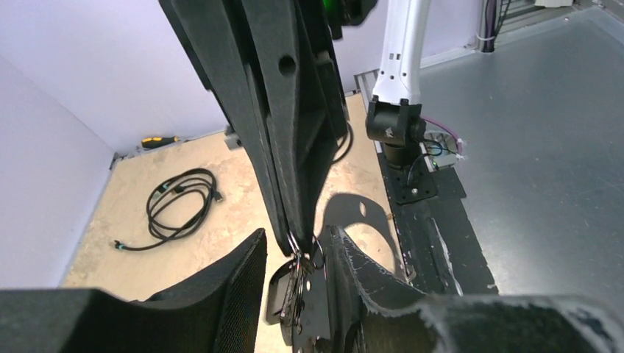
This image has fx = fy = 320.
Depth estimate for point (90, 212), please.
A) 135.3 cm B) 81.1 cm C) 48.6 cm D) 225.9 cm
B
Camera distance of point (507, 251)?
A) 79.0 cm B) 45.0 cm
B
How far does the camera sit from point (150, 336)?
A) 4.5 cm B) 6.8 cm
A
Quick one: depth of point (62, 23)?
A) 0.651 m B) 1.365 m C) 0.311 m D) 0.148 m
A
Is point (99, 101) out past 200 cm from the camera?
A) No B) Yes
A
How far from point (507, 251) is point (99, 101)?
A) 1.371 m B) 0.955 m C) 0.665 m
B
